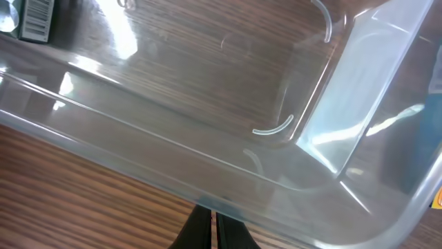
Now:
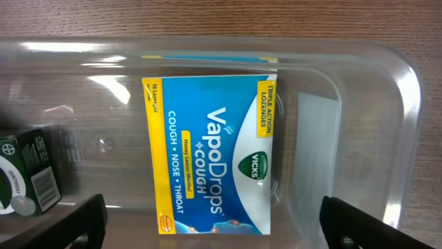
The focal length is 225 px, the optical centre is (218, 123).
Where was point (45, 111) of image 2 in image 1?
out of view
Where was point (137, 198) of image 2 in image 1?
[136, 78]
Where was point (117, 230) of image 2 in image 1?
[96, 109]
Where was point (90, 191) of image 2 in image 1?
[86, 50]
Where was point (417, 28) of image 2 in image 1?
out of view
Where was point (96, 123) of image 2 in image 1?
out of view
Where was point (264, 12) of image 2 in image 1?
out of view
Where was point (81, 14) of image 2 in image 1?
out of view
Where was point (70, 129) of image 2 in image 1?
out of view
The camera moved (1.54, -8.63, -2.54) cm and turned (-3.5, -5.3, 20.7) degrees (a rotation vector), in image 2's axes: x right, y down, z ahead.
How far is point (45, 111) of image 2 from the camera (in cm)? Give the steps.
In image 1: out of view, so can't triangulate
Depth ≈ 18.0 cm
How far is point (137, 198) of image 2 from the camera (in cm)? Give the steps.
In image 1: (136, 78)
Lens distortion: small
Corrected for the turn = (136, 78) rotated by (3.5, 5.3, -20.7) degrees = (145, 93)
Shift in y = 93 − 198 = -105 px
Pixels from centre = 93 − 123 = -30 px
Depth = (focal length × move down − pixels from centre × move ahead) ÷ shift = (225 × (-8.63) − (-30) × (-2.54)) ÷ (-105) = (-1941.75 − 76.2) ÷ (-105) = -2017.95 ÷ (-105) = 19.2 cm
